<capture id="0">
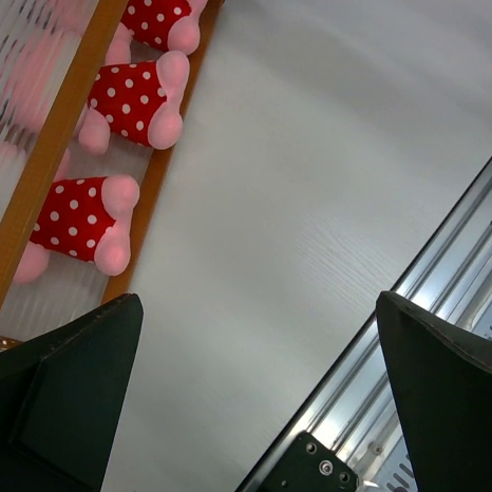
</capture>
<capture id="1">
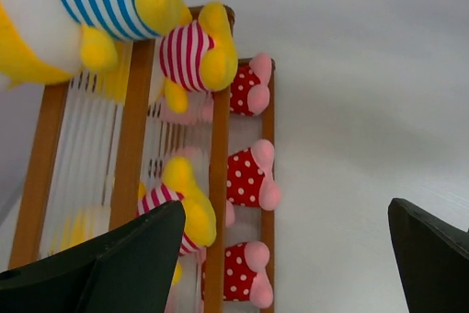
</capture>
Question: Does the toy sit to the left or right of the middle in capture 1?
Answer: left

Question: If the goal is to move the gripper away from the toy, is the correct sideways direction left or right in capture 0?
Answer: right

